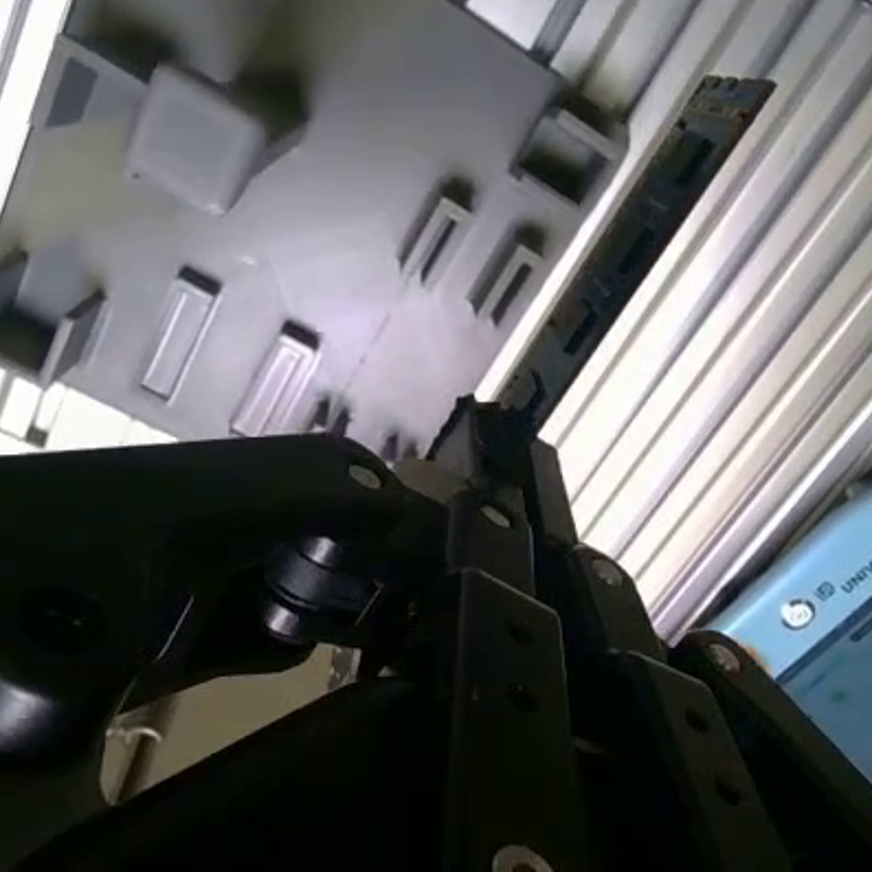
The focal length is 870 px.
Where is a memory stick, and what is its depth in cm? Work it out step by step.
Location: (640, 222)
Opposite edges: (540, 380), (740, 80)
Apparent size = √((740 - 540)² + (380 - 80)²) = 361 px
Real size ≈ 6.0 cm
Depth = focal length × real size / apparent size = 870 × 6.0 / 361 = 14.5 cm
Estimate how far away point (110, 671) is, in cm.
6.9
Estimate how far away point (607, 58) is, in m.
0.342
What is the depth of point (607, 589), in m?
0.121
